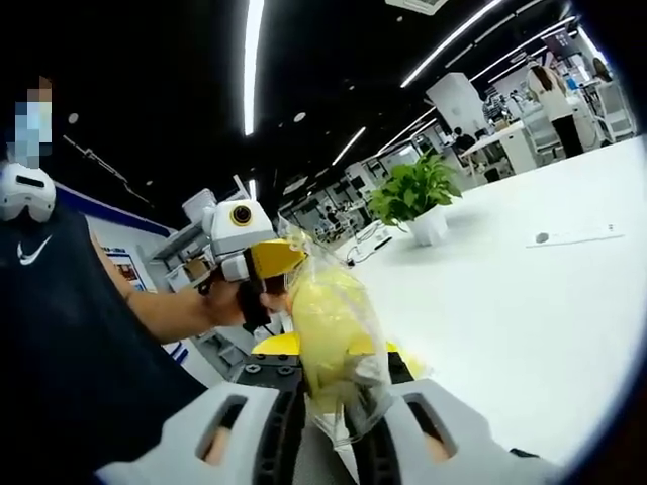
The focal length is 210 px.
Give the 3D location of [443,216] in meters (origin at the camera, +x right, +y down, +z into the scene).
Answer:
(0.447, -0.084, 0.719)

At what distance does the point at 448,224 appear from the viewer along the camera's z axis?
0.788 m

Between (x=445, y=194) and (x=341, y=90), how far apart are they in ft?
10.945

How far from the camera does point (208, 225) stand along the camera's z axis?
236 millimetres

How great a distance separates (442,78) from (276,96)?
14.061 ft

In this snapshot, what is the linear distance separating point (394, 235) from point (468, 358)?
948mm

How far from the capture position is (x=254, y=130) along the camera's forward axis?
9.256 feet

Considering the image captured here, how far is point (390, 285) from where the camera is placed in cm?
67.5

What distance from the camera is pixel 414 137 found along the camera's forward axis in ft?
15.682

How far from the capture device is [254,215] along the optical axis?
0.245 metres

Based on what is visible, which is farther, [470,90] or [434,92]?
[434,92]

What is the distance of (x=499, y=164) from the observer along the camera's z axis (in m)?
2.555

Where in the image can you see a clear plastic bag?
[334,333]

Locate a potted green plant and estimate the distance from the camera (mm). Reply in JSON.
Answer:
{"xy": [420, 194], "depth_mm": 667}

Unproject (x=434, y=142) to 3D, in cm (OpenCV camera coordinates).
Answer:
(287.8, -254.2, 471.0)

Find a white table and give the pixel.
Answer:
(505,303)

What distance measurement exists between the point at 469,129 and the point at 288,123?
4217mm

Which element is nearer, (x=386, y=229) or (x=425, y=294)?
(x=425, y=294)

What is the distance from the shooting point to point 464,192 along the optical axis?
99.6cm

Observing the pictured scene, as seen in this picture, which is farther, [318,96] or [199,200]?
[318,96]
